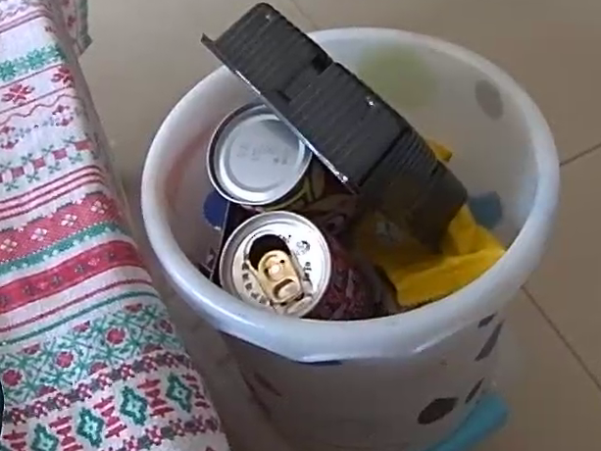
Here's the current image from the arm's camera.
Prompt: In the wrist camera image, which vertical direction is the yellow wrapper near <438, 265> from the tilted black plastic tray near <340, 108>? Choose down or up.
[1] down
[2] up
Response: 1

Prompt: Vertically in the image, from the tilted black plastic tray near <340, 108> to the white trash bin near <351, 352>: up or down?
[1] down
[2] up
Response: 1

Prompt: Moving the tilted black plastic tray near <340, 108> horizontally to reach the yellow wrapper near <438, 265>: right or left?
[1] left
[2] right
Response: 2

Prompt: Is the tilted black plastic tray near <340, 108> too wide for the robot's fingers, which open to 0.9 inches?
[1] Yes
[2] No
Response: 1

